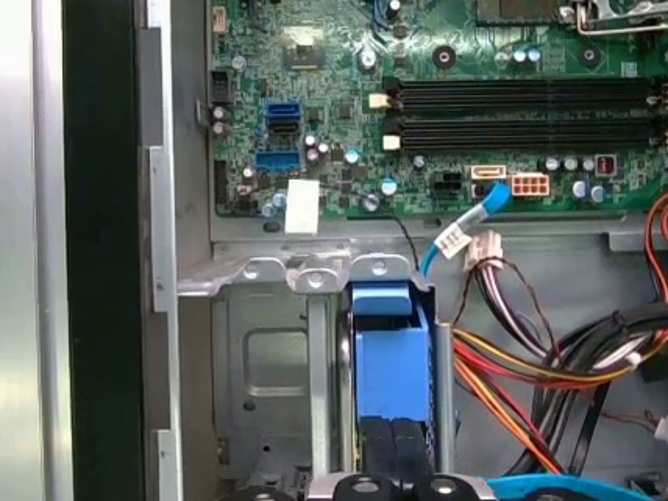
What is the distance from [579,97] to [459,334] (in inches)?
5.34

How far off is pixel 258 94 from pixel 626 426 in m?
0.264

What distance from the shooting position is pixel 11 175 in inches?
13.31

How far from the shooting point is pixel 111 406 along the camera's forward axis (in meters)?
0.164

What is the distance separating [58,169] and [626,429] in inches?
13.37

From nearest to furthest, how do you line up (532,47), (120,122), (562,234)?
(120,122), (532,47), (562,234)

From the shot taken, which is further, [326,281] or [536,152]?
[536,152]

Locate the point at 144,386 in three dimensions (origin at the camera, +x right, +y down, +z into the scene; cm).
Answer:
(-4.9, 3.5, 16.4)

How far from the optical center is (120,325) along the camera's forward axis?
0.163 m

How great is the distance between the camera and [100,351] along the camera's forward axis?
163mm

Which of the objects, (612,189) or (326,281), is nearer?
(326,281)

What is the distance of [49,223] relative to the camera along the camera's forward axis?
1.113 ft

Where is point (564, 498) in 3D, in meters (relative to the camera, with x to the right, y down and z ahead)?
(0.040, 0.043, 0.109)

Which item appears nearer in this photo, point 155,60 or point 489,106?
point 155,60

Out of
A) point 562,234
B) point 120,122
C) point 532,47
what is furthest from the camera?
point 562,234

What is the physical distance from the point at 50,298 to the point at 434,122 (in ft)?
0.746

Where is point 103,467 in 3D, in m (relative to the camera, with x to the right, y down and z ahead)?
(-0.060, 0.056, 0.165)

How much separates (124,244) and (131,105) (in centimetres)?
3.6

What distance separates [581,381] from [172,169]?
19.5 cm

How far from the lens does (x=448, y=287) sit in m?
0.326

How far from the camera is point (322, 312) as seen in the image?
0.182 meters

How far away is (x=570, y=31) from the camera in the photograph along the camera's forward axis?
0.308 metres

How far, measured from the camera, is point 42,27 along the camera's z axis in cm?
33.2
